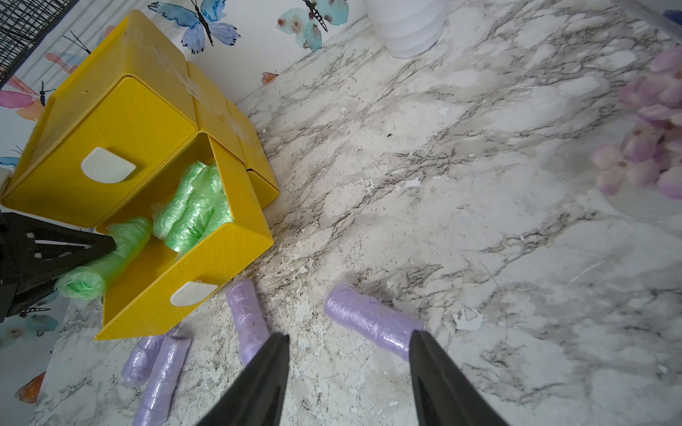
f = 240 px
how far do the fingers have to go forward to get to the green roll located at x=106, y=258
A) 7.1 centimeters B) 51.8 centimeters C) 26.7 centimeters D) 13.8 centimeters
D
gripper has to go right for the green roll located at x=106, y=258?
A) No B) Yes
A
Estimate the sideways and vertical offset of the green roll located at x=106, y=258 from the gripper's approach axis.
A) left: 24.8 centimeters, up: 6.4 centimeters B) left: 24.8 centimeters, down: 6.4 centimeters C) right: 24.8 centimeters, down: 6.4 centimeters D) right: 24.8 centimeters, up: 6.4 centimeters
B
